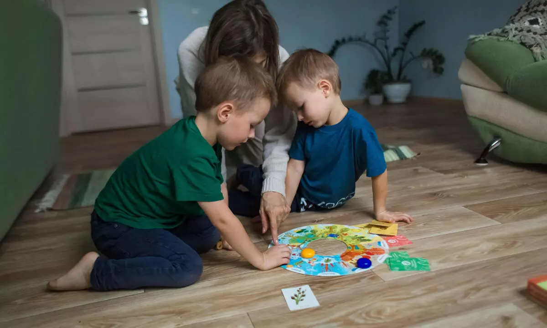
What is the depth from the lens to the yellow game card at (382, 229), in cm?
112.2
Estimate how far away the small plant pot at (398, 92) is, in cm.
404.3
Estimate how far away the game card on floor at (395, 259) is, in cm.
97.9
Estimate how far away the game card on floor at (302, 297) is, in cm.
83.8
